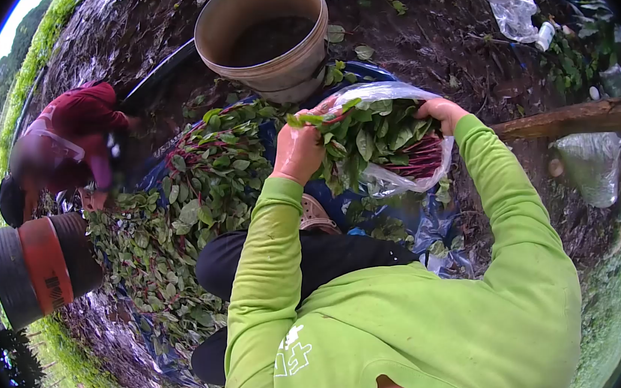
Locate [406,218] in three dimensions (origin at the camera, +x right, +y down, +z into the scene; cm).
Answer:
(32.9, 8.5, 74.2)

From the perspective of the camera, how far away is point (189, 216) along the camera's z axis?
76.0 centimetres

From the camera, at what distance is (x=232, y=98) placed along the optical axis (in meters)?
0.78

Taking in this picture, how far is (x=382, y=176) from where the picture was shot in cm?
47.6

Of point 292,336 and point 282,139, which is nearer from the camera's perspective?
point 292,336

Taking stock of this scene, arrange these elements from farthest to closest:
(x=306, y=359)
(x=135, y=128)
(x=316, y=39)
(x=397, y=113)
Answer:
(x=135, y=128), (x=397, y=113), (x=316, y=39), (x=306, y=359)

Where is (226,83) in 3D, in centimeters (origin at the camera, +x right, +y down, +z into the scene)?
(-31.5, -41.6, 75.0)

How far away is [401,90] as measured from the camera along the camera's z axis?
1.315 feet

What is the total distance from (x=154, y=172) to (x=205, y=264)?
702mm

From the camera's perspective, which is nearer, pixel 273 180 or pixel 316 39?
pixel 273 180

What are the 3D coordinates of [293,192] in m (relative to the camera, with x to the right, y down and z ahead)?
(-0.025, -0.002, 0.339)

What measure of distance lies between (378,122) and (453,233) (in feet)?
1.88

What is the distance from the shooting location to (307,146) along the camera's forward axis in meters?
0.34

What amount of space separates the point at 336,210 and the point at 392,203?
19.6 cm

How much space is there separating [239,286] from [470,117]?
1.596 ft

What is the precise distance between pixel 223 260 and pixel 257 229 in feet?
0.33

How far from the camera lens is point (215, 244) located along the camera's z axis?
384mm

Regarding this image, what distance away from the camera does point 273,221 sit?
320mm

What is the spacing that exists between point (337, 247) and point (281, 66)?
0.37m

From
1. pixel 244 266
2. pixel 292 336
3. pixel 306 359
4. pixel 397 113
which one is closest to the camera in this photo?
pixel 306 359

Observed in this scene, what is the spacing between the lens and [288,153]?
348 millimetres

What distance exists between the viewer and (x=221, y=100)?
2.541 feet

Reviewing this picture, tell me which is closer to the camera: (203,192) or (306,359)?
(306,359)
